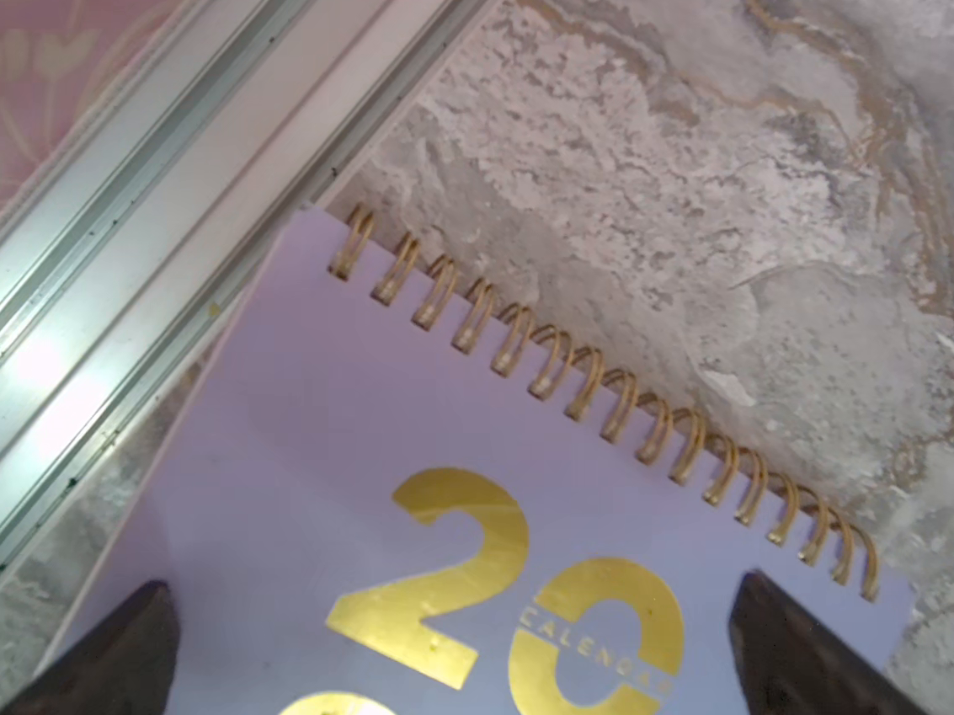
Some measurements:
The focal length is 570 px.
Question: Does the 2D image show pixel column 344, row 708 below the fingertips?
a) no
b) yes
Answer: b

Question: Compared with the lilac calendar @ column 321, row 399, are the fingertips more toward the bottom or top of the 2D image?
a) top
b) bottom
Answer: b

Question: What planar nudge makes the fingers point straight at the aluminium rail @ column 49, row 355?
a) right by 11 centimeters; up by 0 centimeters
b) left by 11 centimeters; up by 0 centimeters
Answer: b

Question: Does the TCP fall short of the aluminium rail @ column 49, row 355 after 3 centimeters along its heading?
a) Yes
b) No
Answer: a

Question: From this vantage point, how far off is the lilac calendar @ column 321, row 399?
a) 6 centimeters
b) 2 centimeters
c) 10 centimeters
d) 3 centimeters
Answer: c

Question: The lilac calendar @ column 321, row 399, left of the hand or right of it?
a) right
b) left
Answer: b

